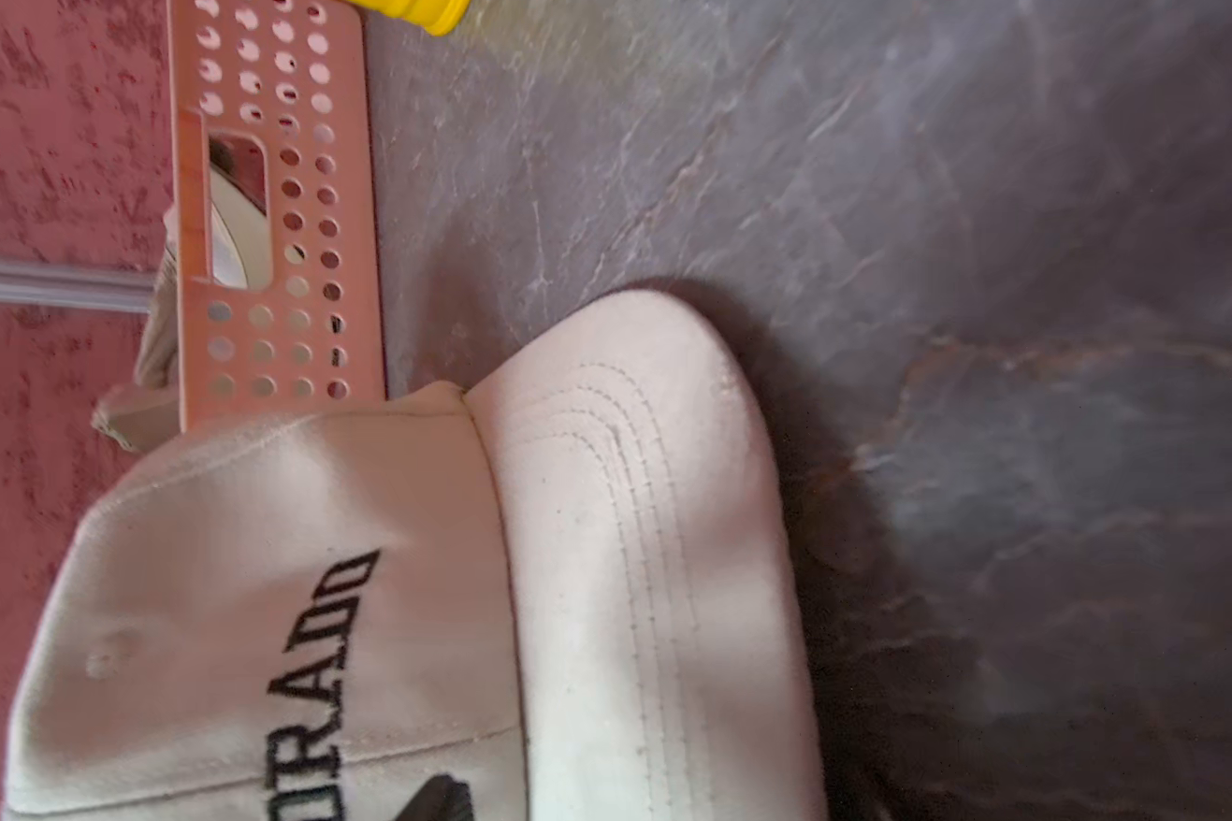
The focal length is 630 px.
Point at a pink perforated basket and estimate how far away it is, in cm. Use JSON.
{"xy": [266, 46], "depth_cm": 29.4}
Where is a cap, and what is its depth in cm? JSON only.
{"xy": [478, 587], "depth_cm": 14.5}
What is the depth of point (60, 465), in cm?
68.9
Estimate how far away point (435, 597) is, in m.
0.14
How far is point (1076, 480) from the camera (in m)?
0.07
